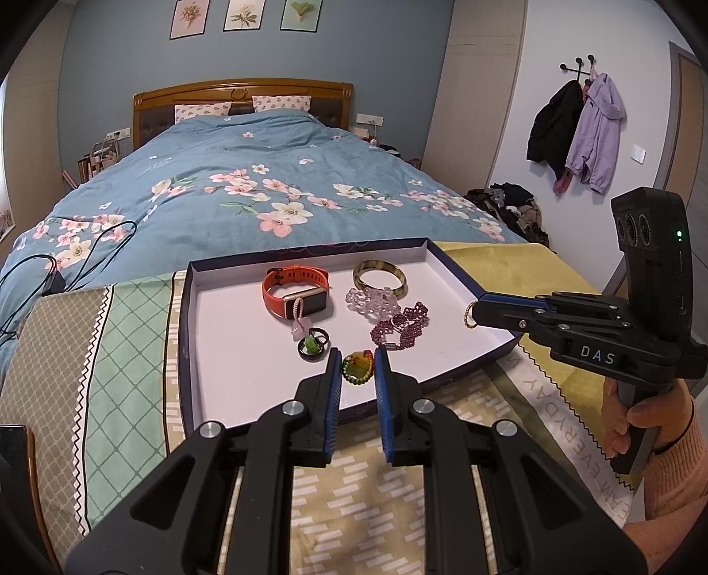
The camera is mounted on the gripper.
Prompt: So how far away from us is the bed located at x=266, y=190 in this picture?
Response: The camera is 63.0 cm from the bed located at x=266, y=190.

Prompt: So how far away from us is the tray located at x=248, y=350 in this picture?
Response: The camera is 21.2 cm from the tray located at x=248, y=350.

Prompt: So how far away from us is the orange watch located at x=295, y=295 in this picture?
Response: The camera is 23.6 cm from the orange watch located at x=295, y=295.

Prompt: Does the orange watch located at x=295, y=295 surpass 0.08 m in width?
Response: nope

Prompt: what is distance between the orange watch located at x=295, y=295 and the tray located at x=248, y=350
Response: It comes to 6.3 cm.

